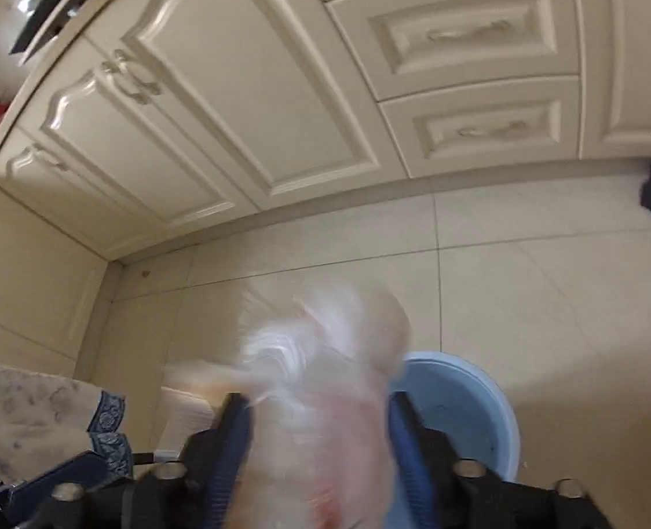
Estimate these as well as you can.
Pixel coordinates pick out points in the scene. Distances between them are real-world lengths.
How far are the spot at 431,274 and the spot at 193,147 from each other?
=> 23.3 inches
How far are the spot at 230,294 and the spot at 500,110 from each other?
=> 31.2 inches
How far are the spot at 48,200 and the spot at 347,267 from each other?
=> 39.1 inches
